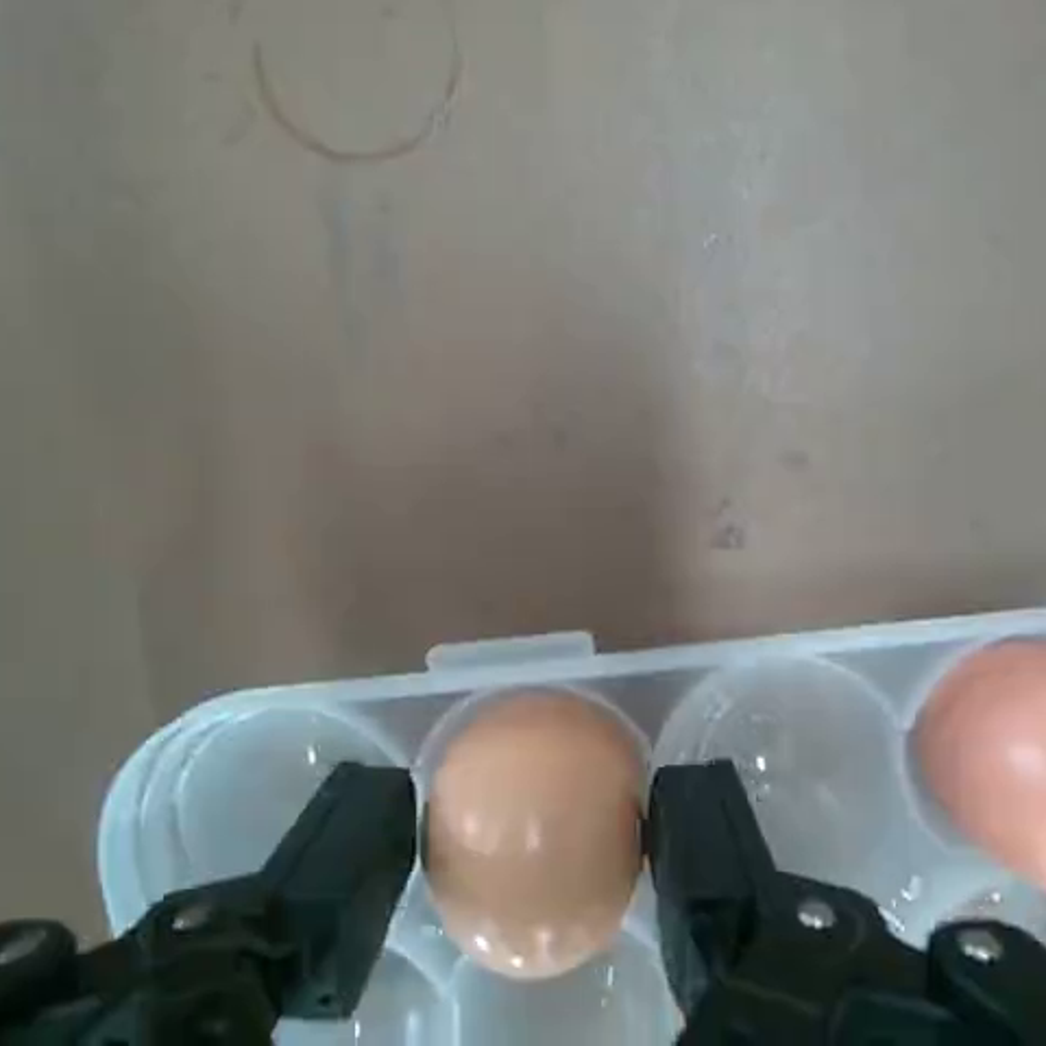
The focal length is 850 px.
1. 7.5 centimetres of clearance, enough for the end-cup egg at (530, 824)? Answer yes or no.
Yes
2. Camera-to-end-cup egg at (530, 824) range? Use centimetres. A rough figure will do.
13
